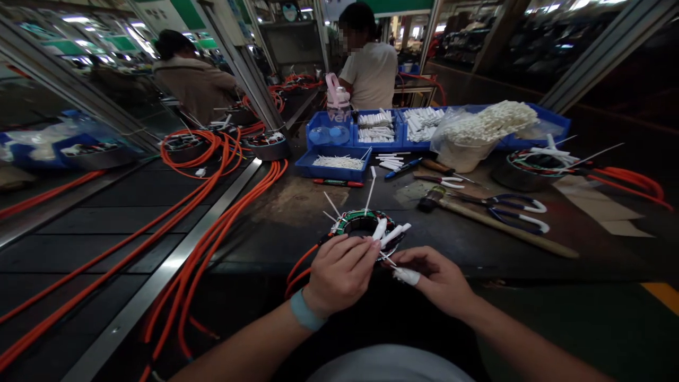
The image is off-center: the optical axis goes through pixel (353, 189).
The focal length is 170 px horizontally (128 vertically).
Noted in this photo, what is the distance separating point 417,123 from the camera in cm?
53.7

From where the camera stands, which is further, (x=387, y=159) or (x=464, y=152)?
(x=387, y=159)

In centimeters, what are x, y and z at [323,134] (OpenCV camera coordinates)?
(-9.0, -22.2, 50.3)

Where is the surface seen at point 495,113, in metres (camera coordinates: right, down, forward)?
(0.295, -0.209, 0.342)

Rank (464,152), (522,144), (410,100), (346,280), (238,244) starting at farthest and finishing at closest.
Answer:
(410,100) > (522,144) > (464,152) > (238,244) > (346,280)

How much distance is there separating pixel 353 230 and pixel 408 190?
20.5 centimetres

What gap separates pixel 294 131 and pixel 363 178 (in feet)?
2.01

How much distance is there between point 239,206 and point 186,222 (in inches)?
6.90

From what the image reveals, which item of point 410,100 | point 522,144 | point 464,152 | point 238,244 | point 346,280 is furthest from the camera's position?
point 410,100

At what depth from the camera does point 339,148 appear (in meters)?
0.55

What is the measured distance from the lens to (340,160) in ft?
1.75

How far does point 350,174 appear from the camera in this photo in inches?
17.46

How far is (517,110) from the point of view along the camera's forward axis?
0.33m

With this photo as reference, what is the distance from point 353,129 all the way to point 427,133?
0.24 m

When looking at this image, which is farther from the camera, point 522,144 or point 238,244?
point 522,144

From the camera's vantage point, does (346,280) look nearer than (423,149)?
Yes

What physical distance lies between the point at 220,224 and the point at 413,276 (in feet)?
1.27

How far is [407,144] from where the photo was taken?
53.0 centimetres

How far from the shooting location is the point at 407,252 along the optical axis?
8.96 inches

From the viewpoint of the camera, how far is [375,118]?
60.5 cm

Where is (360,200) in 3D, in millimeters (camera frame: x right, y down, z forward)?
(21, 36, 430)

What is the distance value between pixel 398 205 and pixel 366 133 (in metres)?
0.38

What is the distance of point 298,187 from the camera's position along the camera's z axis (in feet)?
1.55
